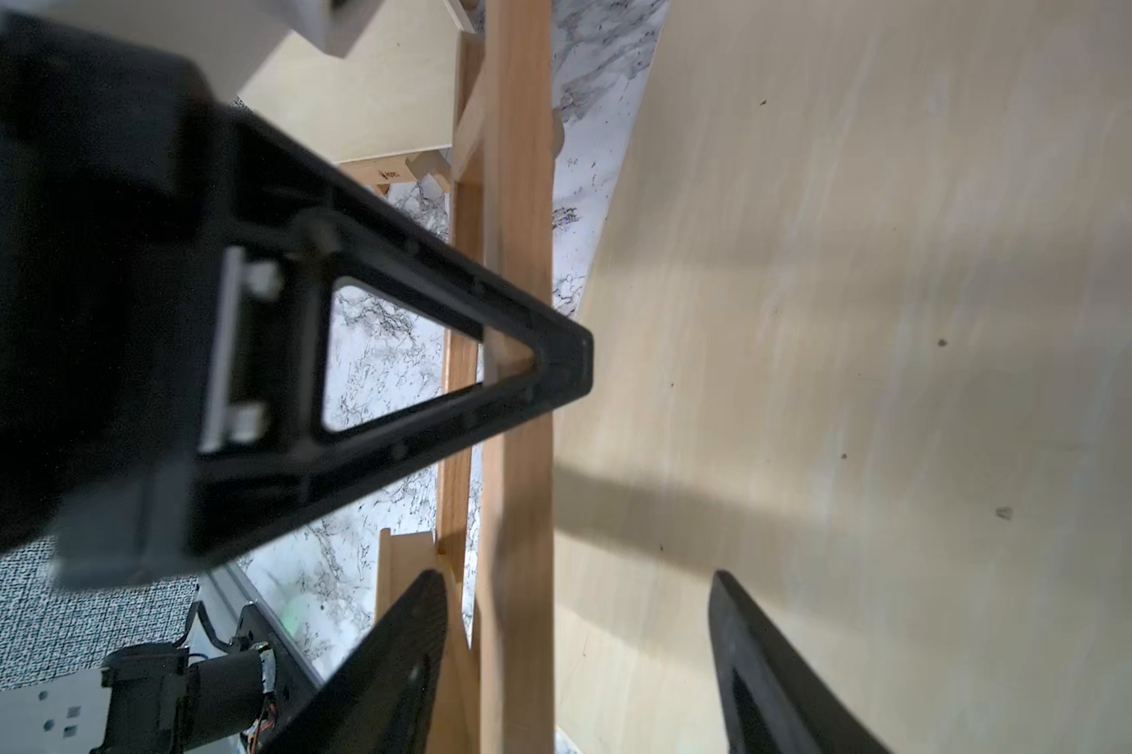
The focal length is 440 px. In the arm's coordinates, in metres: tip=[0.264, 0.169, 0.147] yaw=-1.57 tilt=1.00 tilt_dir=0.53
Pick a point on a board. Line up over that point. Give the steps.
Board: at (900, 412)
Spot straight below the gripper: (763, 562)
Error right in the image ≈ 0.060 m
Error up in the image ≈ 0.055 m
Image right, in the arm's axes = (cos(yaw), sin(yaw)) = (cos(-1.57), sin(-1.57)) = (0.001, -1.000)
Image up, in the arm's axes = (-sin(yaw), cos(yaw)) = (1.000, 0.001)
Move = error right * image right + error up * image up = 0.060 * (0.001, -1.000) + 0.055 * (1.000, 0.001) = (0.055, -0.060) m
Target = tip + move = (0.264, 0.169) + (0.055, -0.060) = (0.319, 0.109) m
Length of the move = sqrt(0.055^2 + (-0.060)^2) = 0.081 m
Lined up already (within 0.02 m)? 0.081 >= 0.02, so no
